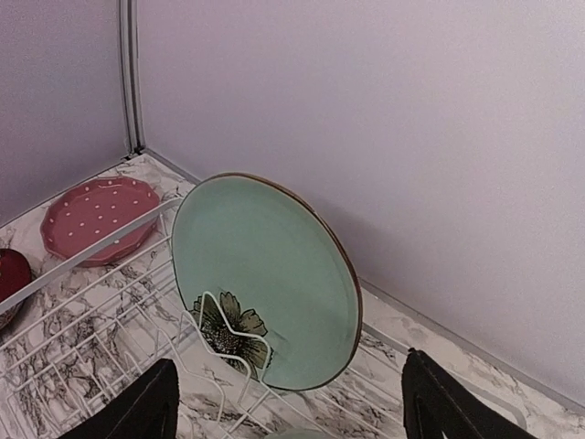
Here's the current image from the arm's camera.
Depth reading at the point at (126, 244) in centimeters?
39.8
Find the distance between the green plate at (265, 274) and the camera. [centimeters]
25.5
20 cm — is the point at (278, 404) closer than that to the camera?
No.
distance camera the point at (474, 315)
[centimeters]
34.0
is the point at (425, 362) more distant from the lens than the point at (405, 172)
No.
which one is more distant the point at (38, 88) or the point at (503, 246)
point at (38, 88)
How long would a straight line from the point at (278, 404) to the green plate at (265, 274) be in centimeters?
14.3
